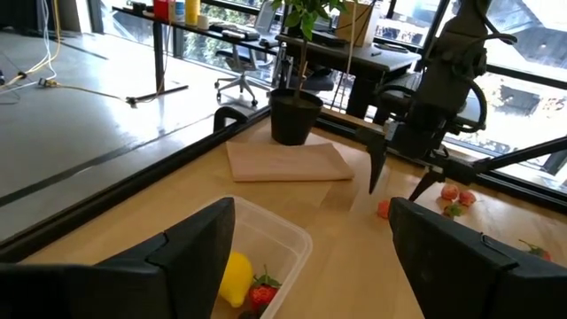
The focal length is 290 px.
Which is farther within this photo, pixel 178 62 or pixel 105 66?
pixel 178 62

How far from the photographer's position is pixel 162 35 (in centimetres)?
256.7

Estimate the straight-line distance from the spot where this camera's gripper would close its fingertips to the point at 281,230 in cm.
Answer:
20.5

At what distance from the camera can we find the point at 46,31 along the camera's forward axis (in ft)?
10.193

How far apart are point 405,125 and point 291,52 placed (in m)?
0.770

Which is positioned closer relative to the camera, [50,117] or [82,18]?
[50,117]

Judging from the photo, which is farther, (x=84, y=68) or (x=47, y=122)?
(x=84, y=68)

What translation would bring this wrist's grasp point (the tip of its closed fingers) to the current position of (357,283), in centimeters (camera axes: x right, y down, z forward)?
(7.9, 13.2, 24.8)

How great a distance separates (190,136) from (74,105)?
97.4 centimetres

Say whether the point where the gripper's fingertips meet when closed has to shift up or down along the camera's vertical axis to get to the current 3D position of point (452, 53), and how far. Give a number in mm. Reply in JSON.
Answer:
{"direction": "up", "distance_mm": 156}

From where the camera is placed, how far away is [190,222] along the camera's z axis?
8.3 centimetres

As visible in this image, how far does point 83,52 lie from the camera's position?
321.0 centimetres

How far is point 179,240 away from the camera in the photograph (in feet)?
0.235

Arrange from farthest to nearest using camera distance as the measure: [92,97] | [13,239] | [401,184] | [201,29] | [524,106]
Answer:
[524,106] → [92,97] → [201,29] → [401,184] → [13,239]

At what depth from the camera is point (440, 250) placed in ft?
0.244

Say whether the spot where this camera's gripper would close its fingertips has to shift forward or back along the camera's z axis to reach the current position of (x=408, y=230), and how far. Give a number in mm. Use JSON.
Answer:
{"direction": "back", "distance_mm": 19}

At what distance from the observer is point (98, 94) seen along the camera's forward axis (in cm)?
246.6

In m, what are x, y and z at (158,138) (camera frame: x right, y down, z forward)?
(-0.926, -0.171, 2.068)

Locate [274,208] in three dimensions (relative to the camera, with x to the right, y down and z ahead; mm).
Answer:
(-19, 72, 448)

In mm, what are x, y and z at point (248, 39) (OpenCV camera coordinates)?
(-250, -816, 1901)

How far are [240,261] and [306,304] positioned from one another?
0.092 metres

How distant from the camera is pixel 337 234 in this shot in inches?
16.72

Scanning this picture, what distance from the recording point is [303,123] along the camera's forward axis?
605 millimetres

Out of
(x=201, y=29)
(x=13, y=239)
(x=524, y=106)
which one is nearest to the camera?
(x=13, y=239)

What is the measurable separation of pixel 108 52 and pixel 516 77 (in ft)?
14.172

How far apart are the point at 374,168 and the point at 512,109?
308.6cm

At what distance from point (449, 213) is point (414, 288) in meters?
0.501
